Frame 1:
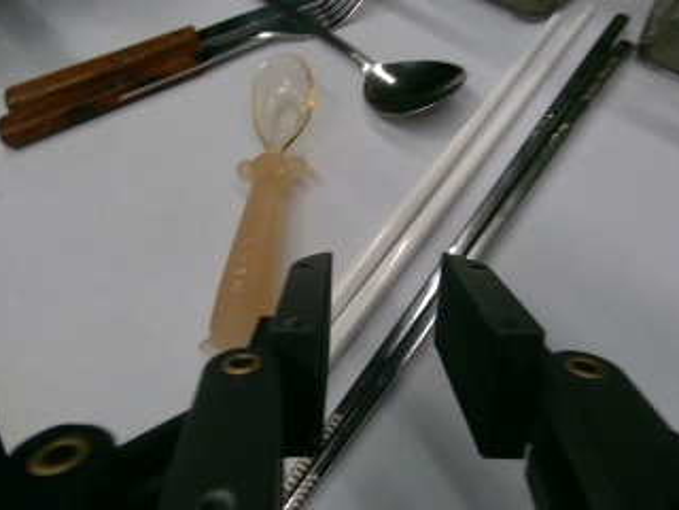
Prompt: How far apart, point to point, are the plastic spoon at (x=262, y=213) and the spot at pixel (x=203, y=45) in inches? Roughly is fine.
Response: 5

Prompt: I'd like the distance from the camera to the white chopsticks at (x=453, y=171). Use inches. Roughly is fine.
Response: 7

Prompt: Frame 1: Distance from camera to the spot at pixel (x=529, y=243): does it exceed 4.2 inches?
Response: Yes.

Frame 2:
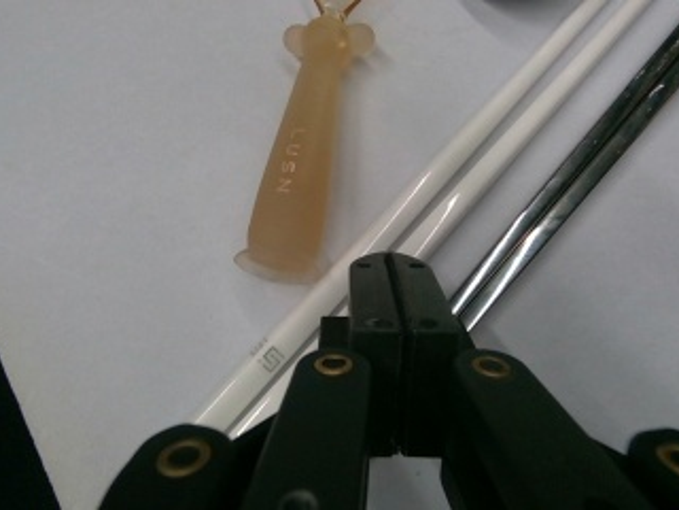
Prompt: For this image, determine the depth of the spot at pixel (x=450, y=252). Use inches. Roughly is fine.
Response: 5

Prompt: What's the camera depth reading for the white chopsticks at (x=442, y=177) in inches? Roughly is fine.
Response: 5

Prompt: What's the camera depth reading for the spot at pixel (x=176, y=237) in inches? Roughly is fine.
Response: 5

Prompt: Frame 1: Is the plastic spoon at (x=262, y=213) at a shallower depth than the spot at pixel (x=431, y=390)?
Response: No.

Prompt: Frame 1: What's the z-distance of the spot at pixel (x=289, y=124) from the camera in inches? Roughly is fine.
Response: 8

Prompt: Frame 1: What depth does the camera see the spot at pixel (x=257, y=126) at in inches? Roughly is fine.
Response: 8

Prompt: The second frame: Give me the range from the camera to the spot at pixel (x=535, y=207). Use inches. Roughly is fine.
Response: 5

